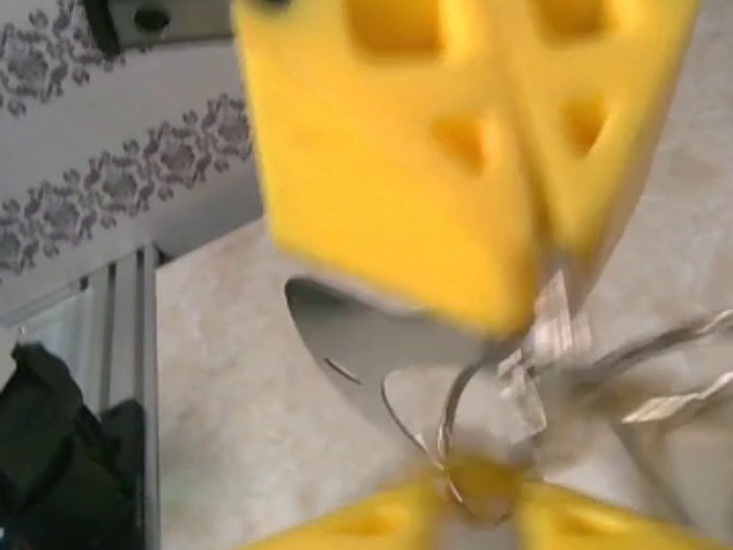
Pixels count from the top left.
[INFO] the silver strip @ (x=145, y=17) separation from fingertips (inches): 4
